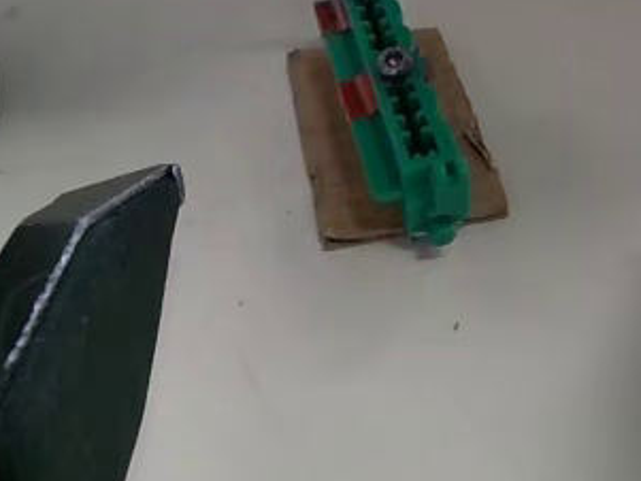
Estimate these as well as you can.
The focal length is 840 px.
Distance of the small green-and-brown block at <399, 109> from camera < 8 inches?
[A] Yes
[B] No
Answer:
[A]
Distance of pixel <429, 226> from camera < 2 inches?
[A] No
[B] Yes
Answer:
[A]
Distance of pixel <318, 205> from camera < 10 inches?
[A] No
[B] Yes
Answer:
[B]
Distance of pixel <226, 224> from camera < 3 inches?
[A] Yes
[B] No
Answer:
[B]
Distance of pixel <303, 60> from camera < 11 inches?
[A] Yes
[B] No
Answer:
[A]
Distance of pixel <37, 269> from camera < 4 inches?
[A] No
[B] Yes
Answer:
[B]
